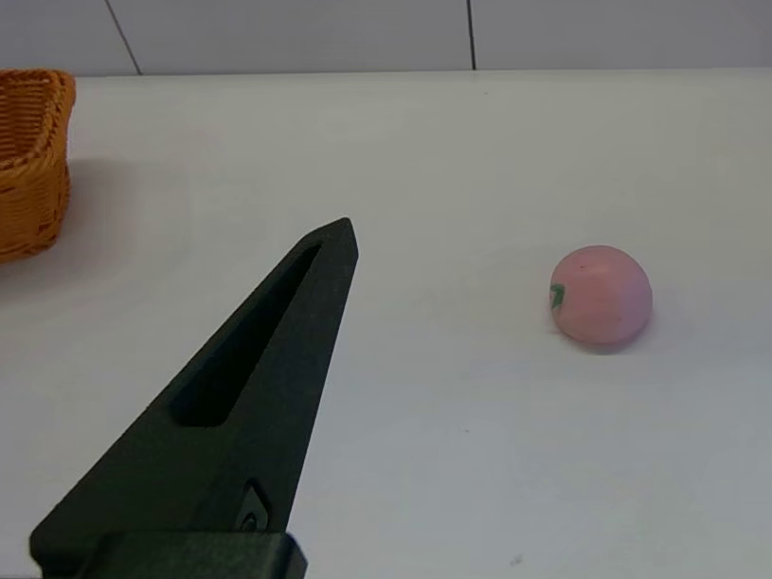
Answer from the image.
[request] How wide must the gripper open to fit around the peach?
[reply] 6.8 cm
